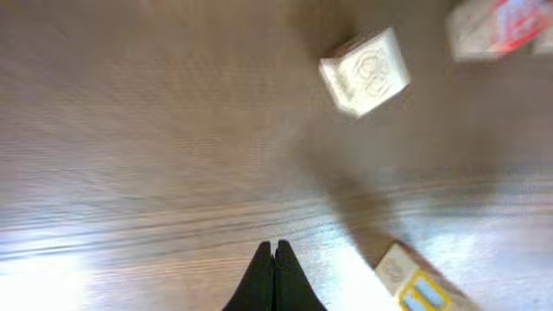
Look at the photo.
What distance separates the pale block located at (365, 72) from the camera? Around 13.7 cm.
distance camera the yellow-and-blue block located at (413, 283) It's roughly 19.1 cm from the lens.
How much depth separates the surface at (260, 281) from the surface at (79, 65)? That's about 7.2 cm.
distance from camera to the red-marked block located at (496, 26)? Depth: 14.6 cm.
